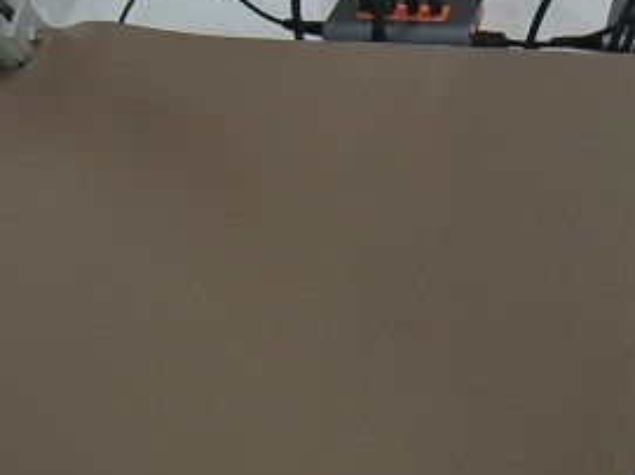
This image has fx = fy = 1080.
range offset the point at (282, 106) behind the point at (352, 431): 0.09 m.
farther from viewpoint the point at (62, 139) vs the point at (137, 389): The point at (62, 139).
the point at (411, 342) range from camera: 0.51 m.
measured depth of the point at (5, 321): 0.58 m.
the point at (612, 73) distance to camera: 0.54 m.
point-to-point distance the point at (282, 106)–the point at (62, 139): 0.12 m.
